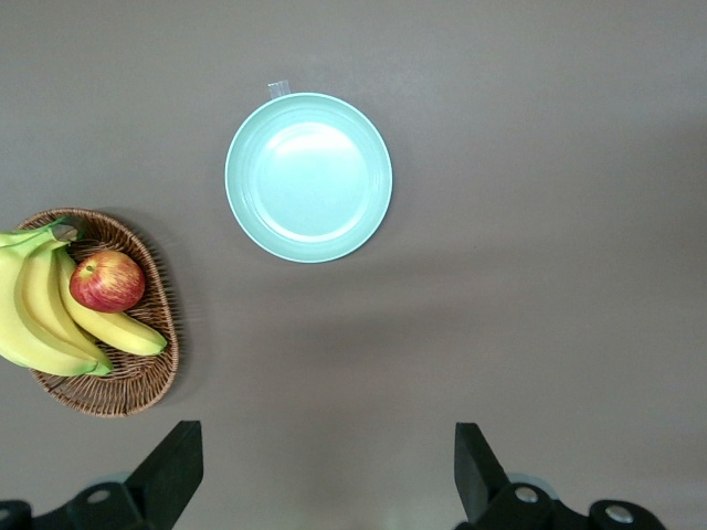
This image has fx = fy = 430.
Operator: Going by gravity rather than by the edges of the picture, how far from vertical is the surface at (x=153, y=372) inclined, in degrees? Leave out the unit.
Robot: 63
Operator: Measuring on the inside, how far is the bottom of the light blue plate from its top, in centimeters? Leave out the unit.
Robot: 2
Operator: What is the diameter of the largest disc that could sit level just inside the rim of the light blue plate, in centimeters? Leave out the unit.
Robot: 18
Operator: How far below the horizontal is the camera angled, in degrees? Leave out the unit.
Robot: 78
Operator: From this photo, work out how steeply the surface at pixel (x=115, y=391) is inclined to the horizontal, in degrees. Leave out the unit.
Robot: 26
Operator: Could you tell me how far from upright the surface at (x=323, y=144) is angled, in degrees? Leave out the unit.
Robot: 90
